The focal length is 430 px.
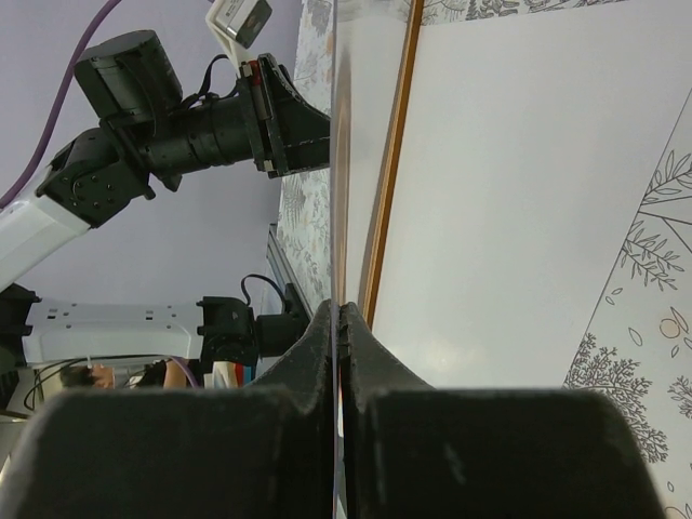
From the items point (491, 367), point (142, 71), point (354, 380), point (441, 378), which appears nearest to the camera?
point (354, 380)

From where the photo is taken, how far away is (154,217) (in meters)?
0.80

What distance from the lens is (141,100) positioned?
34.0cm

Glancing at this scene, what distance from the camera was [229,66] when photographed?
2.332 feet

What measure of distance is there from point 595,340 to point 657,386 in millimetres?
30

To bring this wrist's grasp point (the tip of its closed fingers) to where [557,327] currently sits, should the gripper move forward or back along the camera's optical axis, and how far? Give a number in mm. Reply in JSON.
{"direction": "forward", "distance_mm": 60}

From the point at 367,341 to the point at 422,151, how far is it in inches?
9.95

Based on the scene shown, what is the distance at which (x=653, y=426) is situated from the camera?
0.547 ft

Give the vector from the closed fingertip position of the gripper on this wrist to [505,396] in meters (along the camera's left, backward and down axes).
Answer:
(-0.015, 0.115, -0.006)

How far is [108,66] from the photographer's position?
1.057 feet

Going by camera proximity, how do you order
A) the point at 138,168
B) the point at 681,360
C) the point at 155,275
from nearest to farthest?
the point at 681,360
the point at 138,168
the point at 155,275

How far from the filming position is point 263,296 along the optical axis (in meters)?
0.94

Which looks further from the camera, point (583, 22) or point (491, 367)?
point (491, 367)

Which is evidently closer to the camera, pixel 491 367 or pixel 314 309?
pixel 491 367

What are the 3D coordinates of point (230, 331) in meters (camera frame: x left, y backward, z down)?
(0.148, -0.555, 0.092)

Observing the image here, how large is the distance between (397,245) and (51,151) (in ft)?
2.12

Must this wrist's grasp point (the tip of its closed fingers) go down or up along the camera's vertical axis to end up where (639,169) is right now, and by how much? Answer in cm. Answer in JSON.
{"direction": "up", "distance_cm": 5.5}

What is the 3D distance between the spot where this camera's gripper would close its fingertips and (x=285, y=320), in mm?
479

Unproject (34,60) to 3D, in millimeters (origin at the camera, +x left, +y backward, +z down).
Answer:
(468, -634, -304)

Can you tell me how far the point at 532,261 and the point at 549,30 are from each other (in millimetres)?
118

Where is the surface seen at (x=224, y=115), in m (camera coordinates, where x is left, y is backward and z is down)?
(0.102, -0.358, -0.124)

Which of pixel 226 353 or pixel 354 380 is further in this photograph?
pixel 226 353

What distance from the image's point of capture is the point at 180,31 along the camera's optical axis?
67.7 centimetres

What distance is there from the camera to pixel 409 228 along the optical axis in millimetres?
348

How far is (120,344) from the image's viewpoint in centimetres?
50.8

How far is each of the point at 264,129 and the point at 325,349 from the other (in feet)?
0.98

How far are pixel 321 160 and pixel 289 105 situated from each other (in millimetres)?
54
